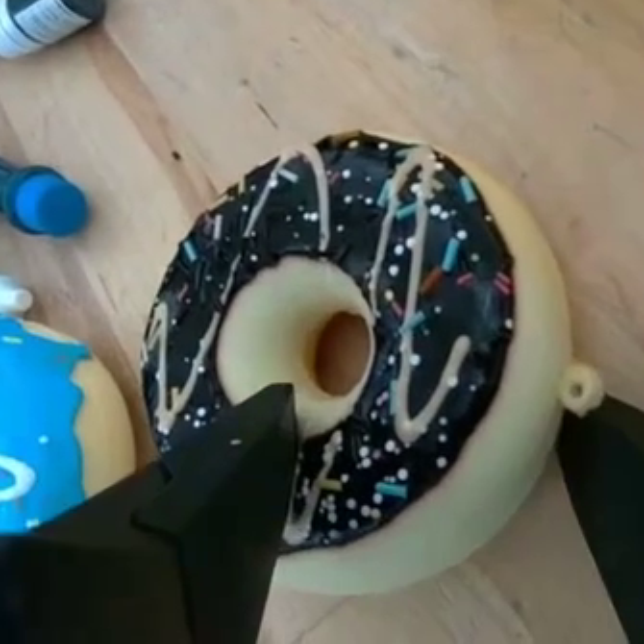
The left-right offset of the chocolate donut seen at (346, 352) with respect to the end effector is 0.6 in left.
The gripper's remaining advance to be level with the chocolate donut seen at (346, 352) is 0.5 in.
